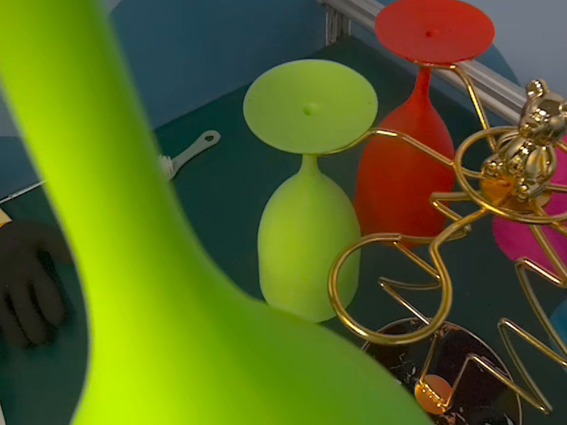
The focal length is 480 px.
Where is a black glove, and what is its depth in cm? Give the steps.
Location: (11, 285)
Opposite edges: (8, 343), (17, 222)
Size in the image = √((17 − 8)² + (343 − 222)²) = 121 px
Actual size ≈ 15.4 cm
Distance = focal length × actual size / size in the image = 480 × 15.4 / 121 = 61.1 cm
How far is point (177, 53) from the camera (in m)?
0.78
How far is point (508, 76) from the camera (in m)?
0.66
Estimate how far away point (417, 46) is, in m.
0.31
